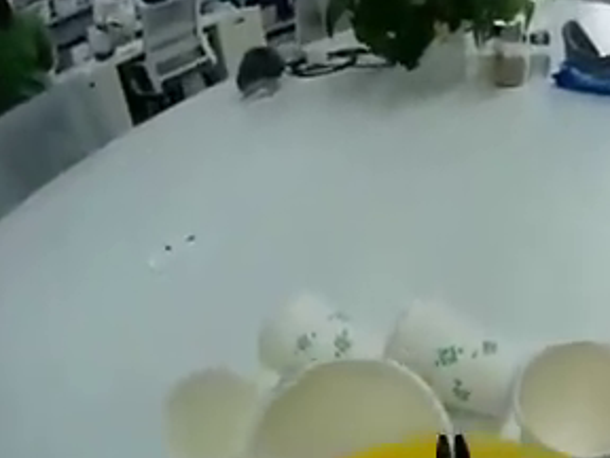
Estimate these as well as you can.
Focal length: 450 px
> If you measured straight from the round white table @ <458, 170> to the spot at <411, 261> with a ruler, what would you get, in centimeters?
approx. 18.3 cm
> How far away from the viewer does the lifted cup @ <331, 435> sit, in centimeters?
approx. 13.8 cm
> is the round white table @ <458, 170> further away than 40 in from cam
no
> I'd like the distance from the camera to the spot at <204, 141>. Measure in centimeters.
approx. 86.2 cm
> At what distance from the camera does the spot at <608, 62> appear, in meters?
approx. 0.622 m
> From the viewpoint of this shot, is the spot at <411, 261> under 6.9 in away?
no
